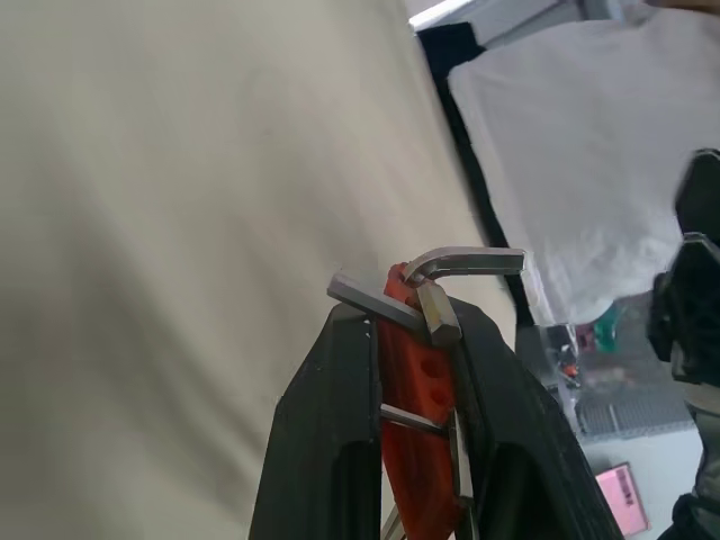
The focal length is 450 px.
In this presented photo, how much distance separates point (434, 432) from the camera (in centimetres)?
7.1

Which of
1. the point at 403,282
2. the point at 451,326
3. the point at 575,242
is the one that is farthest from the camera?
the point at 575,242

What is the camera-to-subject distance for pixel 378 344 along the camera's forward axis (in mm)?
86

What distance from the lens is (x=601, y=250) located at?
22.43 inches

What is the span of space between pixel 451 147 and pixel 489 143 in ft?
0.166

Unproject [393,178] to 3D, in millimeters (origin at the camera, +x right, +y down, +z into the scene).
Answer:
(22, -61, 282)

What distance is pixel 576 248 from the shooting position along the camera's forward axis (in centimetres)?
57.7

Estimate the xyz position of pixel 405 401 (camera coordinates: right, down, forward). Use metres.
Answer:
(0.008, 0.022, 0.078)

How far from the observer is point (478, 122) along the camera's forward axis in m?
0.574

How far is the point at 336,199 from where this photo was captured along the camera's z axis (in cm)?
19.9

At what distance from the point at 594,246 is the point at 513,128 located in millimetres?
186

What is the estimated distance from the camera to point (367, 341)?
0.075 metres

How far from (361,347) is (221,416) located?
0.051 m

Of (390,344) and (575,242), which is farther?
(575,242)

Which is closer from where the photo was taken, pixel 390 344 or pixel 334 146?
pixel 390 344

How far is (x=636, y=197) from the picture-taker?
54.5cm

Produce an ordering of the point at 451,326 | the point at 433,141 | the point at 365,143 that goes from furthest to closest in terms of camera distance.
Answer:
1. the point at 433,141
2. the point at 365,143
3. the point at 451,326

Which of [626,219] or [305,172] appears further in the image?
[626,219]

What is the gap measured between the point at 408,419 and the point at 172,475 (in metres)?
0.053

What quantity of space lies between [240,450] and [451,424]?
6.0cm

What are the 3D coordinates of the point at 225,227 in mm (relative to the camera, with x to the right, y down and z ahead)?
(-38, -14, 128)

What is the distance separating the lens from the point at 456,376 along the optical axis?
0.244 feet
